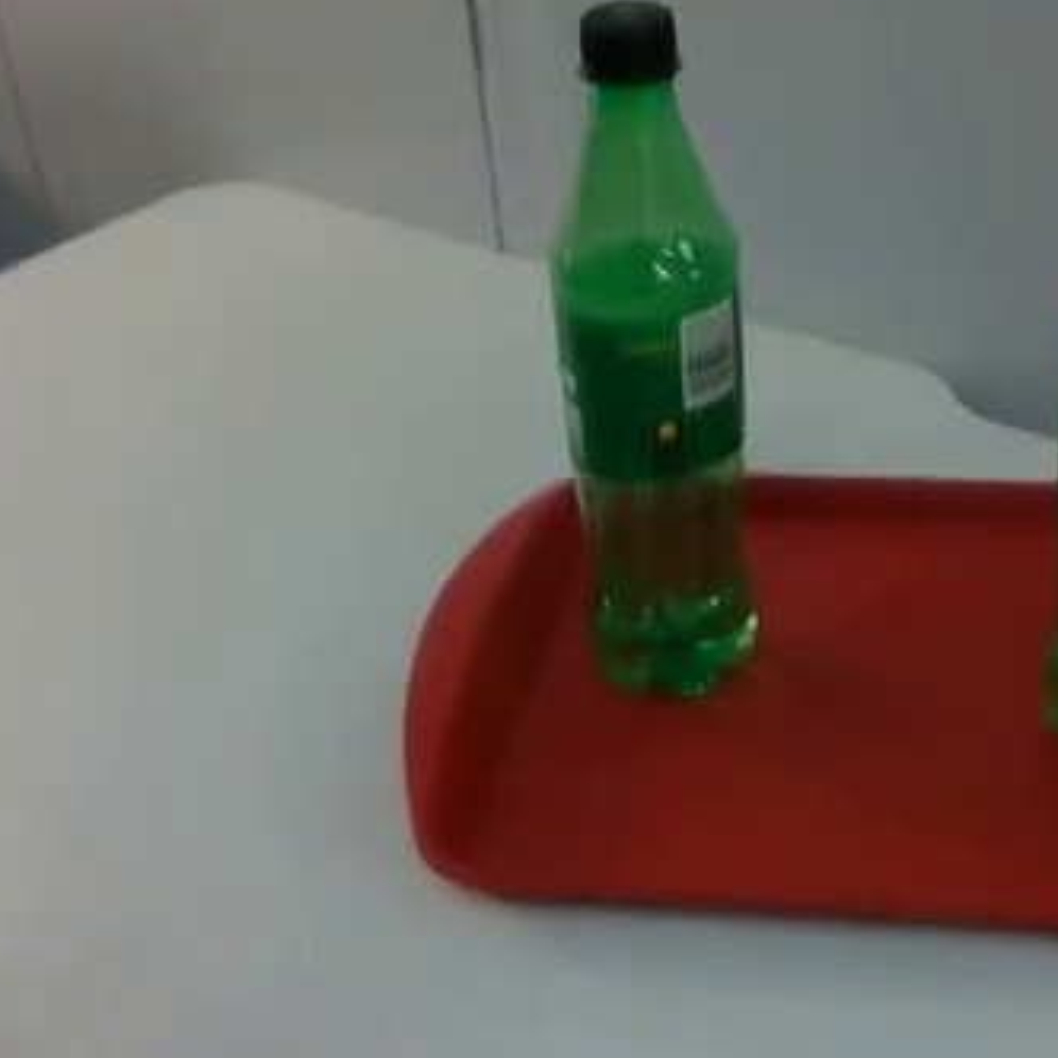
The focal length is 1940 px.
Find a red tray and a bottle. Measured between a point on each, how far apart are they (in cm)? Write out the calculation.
Red tray: at (877, 775), depth ~ 67.0 cm
Bottle: at (645, 266), depth ~ 61.0 cm
Offset in the image plane ~ 17.9 cm
Depth offset = 67.0 - 61.0 = 6.0 cm
Distance = sqrt(offset in the image plane**2 + depth offset**2) = sqrt(17.9**2 + 6.0**2) = 18.9 cm
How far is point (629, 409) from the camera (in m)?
0.633
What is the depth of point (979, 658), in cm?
72.3
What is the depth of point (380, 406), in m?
0.906
